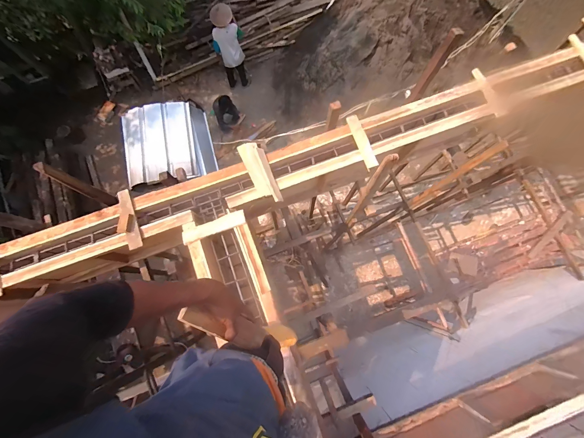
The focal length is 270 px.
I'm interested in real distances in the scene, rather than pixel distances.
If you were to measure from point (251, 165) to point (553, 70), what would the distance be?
199.2 centimetres

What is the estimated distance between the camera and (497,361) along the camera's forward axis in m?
1.72

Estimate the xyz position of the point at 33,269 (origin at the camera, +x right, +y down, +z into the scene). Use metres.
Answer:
(-1.332, 0.262, 1.372)

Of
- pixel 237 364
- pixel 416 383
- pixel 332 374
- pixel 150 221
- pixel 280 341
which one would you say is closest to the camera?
pixel 237 364

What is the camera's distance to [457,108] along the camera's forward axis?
1.64 m

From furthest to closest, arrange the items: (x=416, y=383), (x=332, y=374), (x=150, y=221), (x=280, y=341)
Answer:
(x=332, y=374)
(x=416, y=383)
(x=150, y=221)
(x=280, y=341)

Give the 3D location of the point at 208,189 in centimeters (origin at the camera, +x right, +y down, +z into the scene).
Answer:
(-46.8, -16.6, 149.3)

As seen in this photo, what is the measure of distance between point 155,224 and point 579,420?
7.277 ft

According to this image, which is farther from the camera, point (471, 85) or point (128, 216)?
point (471, 85)

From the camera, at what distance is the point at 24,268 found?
1.37m

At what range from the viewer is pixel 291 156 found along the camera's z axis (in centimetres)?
153.5

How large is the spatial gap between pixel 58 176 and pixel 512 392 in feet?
8.74

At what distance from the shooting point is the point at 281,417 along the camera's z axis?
0.46 m

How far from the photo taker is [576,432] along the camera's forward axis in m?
1.18

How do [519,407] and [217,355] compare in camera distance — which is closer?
[217,355]

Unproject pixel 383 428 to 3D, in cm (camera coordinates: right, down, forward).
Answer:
(52.7, 119.8, 152.3)

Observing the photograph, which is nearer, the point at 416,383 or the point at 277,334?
the point at 277,334

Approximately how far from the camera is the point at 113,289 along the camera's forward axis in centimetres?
38.8

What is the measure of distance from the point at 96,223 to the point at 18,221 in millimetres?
535

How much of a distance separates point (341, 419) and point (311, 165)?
4.833 feet

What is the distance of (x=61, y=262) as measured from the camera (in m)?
1.36

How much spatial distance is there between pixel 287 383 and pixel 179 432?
1200mm

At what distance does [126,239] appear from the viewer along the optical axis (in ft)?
4.58
